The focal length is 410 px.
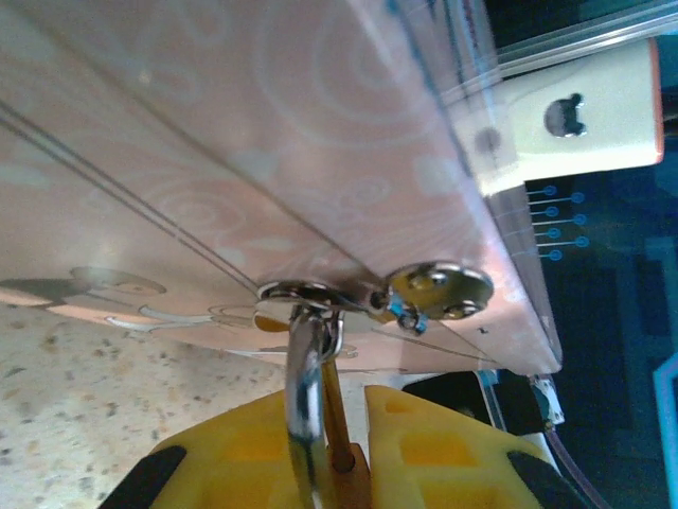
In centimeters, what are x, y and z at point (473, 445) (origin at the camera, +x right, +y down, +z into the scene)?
(2.2, 3.1, 6.6)

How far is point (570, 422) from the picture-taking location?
23.74 inches

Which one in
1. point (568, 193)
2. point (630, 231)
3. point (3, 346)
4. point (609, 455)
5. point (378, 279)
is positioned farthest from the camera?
point (568, 193)

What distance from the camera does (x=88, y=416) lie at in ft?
0.347

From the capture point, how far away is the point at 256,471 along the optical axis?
0.192 ft

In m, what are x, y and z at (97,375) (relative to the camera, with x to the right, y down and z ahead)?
(-0.064, 0.032, 0.109)

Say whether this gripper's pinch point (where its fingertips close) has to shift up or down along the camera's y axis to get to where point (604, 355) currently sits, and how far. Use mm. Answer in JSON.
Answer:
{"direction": "down", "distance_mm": 115}

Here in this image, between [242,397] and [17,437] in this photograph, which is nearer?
[17,437]

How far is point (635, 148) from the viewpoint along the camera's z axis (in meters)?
0.430

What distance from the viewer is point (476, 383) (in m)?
0.182

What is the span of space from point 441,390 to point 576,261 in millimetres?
562

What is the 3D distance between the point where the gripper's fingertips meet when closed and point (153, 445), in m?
0.067

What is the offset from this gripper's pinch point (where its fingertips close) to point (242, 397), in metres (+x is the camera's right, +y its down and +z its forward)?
(-0.038, 0.019, 0.061)

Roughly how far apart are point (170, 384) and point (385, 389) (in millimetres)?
77

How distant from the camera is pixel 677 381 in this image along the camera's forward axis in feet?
1.820

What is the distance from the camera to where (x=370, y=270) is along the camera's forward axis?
64 millimetres

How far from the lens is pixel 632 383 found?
577 millimetres

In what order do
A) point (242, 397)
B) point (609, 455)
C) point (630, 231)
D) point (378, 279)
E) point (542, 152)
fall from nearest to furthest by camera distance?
point (378, 279) < point (242, 397) < point (542, 152) < point (609, 455) < point (630, 231)

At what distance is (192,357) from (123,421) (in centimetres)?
2.8

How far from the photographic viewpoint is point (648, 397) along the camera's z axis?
56.6cm

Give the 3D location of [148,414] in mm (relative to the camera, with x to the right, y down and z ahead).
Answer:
(-56, 47, 121)

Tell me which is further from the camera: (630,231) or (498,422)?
(630,231)

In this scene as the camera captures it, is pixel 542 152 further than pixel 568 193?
No

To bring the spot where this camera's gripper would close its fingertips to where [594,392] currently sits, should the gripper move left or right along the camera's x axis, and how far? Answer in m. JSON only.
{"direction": "right", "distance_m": 0.373}

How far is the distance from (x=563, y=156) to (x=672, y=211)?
27.2cm

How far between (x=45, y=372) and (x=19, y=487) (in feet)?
0.081

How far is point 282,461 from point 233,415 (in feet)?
0.057
